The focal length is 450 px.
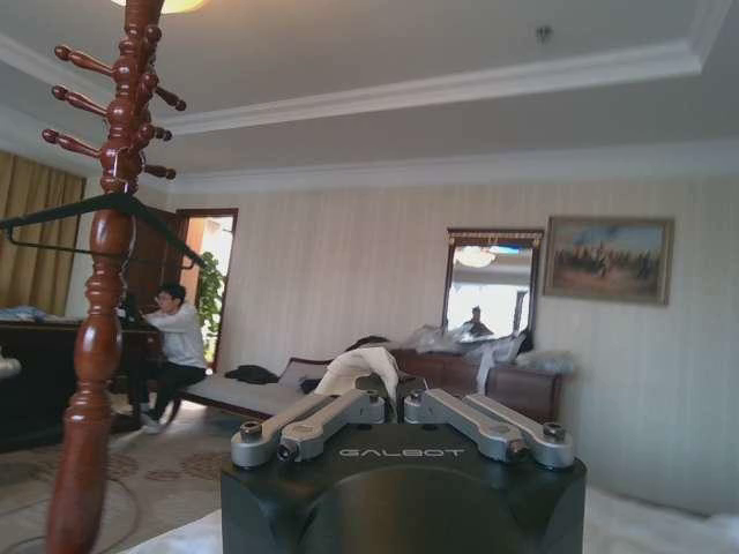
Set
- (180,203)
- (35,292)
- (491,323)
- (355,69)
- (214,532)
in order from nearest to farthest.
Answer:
(214,532)
(355,69)
(491,323)
(35,292)
(180,203)

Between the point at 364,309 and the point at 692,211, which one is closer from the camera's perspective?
the point at 692,211

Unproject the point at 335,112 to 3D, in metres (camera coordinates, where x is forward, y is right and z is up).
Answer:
(3.235, -0.201, 1.203)

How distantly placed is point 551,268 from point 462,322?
78.9 cm

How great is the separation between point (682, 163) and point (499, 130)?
1284mm

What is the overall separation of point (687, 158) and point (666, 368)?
146.2 centimetres

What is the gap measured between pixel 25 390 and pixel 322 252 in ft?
8.256

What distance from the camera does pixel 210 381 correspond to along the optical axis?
390.5 centimetres

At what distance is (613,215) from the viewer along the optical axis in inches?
128.88

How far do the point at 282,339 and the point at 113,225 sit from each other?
141.25 inches

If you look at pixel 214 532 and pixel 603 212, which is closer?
pixel 214 532

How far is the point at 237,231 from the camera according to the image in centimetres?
490.2

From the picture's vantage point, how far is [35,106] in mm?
3775

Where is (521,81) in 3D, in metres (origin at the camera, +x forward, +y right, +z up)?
(2.664, 0.937, 1.181)

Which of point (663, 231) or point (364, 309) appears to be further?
point (364, 309)

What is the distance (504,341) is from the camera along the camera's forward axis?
10.134 feet

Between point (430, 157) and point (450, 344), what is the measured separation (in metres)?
1.654

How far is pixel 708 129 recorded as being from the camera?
2.874 metres

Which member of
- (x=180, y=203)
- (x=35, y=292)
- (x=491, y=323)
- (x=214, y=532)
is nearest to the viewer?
(x=214, y=532)

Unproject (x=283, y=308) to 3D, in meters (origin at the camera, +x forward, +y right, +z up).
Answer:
(4.475, -0.789, -0.282)

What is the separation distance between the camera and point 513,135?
3.275 metres

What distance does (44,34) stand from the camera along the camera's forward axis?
284.3cm

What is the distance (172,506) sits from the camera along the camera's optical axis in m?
2.347
